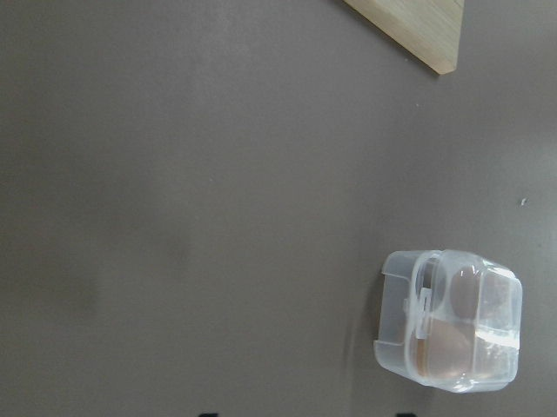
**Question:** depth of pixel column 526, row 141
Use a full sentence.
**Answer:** The distance from the camera to pixel column 526, row 141 is 49.2 cm.

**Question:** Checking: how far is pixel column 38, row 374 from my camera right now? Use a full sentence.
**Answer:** From where the picture was taken, pixel column 38, row 374 is about 18.8 cm away.

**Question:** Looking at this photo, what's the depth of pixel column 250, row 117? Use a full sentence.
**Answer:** The z-distance from the camera to pixel column 250, row 117 is 26.2 cm.

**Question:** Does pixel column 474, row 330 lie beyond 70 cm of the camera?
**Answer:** No.

